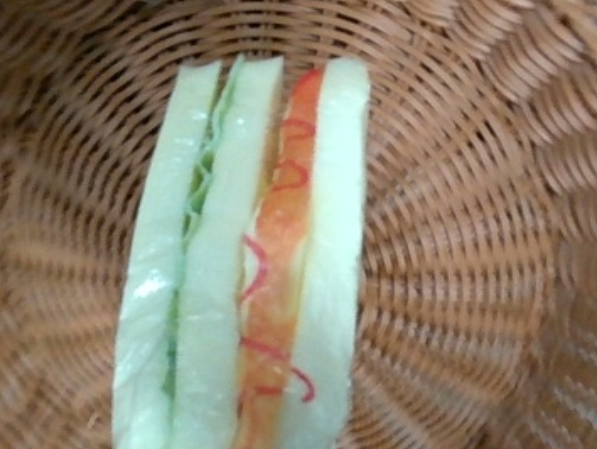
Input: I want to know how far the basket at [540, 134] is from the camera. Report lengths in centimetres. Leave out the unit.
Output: 22.6
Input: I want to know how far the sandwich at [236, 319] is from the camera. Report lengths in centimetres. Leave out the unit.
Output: 12.9
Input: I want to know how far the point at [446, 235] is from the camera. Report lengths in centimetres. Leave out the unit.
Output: 24.5
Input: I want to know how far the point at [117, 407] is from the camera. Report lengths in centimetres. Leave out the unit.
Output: 12.5
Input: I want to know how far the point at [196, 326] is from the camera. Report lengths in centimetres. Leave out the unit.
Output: 12.8
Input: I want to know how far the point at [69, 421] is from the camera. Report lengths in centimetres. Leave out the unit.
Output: 28.0
